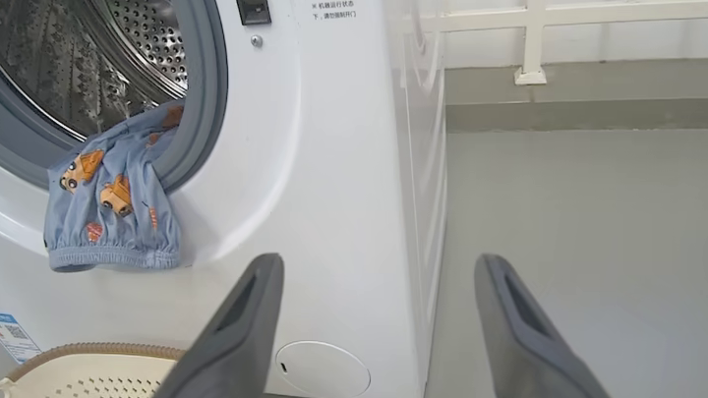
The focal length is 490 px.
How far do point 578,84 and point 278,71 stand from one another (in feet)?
2.939

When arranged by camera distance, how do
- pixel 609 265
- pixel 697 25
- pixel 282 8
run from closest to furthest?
pixel 282 8, pixel 609 265, pixel 697 25

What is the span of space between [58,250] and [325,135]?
25.5 centimetres

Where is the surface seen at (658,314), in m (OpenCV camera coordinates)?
(0.377, 0.144, 0.591)

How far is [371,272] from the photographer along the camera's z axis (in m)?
0.404

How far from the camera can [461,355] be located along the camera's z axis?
1.920 feet

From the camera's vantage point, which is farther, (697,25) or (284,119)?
(697,25)

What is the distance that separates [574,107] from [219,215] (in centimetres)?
81.8

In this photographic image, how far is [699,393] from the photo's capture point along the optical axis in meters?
0.498

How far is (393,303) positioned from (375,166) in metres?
0.137

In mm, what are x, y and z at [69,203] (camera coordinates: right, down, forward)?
(-244, 4, 415)

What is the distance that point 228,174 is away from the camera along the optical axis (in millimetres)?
399

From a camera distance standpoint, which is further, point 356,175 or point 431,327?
point 431,327

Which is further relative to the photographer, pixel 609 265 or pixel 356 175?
pixel 609 265

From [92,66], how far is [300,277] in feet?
1.485

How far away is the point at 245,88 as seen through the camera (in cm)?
35.0

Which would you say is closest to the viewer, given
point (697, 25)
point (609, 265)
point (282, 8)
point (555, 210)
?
point (282, 8)

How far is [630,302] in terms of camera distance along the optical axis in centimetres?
61.6

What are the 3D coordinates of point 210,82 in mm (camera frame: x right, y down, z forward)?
(-105, -85, 351)

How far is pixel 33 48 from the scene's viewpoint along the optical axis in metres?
0.580

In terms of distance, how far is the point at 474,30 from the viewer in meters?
1.045

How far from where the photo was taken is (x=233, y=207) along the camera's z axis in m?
0.415

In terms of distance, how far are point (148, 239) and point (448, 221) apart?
1.698 feet
